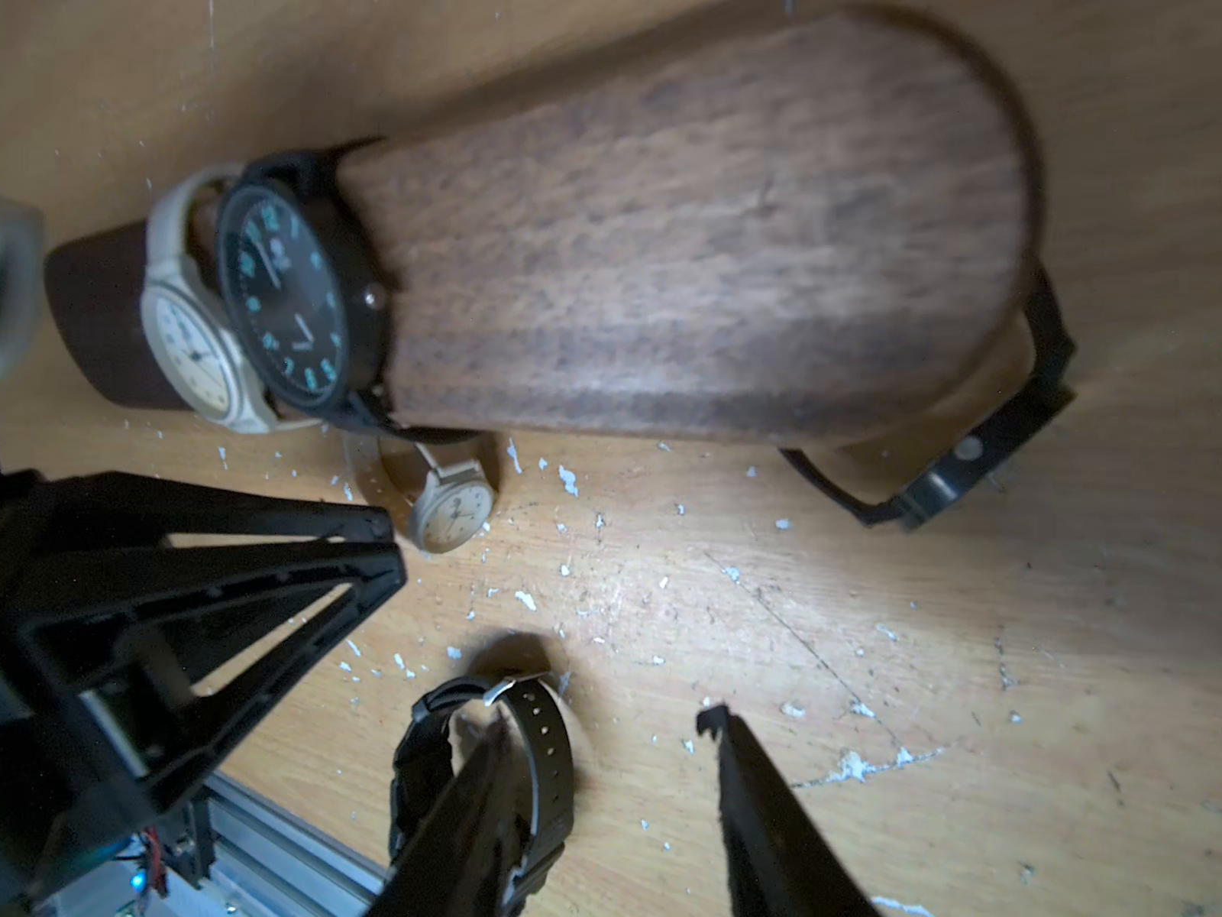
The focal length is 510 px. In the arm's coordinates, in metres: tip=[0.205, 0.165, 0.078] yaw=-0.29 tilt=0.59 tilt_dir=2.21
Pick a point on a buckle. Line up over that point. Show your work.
Buckle: at (502, 690)
Where the gripper would land: (715, 606)
Gap right in the image ≈ -0.069 m
Gap up in the image ≈ -0.036 m
Image right, in the arm's axes = (cos(yaw), sin(yaw)) = (cos(-0.29), sin(-0.29)) = (0.958, -0.286)
Image up, in the arm's axes = (-sin(yaw), cos(yaw)) = (0.286, 0.958)
Move = gap right × image right + gap up × image up = -0.069 × (0.958, -0.286) + (-0.036) × (0.286, 0.958) = (-0.076, -0.015) m
Goal = tip + move = (0.205, 0.165) + (-0.076, -0.015) = (0.129, 0.150) m
Distance to move = √((-0.076)² + (-0.015)²) = 0.077 m
Lined up to begin with (within 0.02 m)? 0.077 ≥ 0.02, so no
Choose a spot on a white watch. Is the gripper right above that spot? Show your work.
White watch: at (193, 349)
Where the gripper would land: (715, 606)
Gap right in the image ≈ -0.098 m
Gap up in the image ≈ 0.069 m
Image right, in the arm's axes = (cos(yaw), sin(yaw)) = (cos(-0.29), sin(-0.29)) = (0.958, -0.286)
Image up, in the arm's axes = (-sin(yaw), cos(yaw)) = (0.286, 0.958)
Move = gap right × image right + gap up × image up = -0.098 × (0.958, -0.286) + 0.069 × (0.286, 0.958) = (-0.074, 0.094) m
Goal = tip + move = (0.205, 0.165) + (-0.074, 0.094) = (0.131, 0.259) m
Distance to move = √((-0.074)² + 0.094²) = 0.120 m
Lined up (within 0.02 m)? 0.120 ≥ 0.02, so no
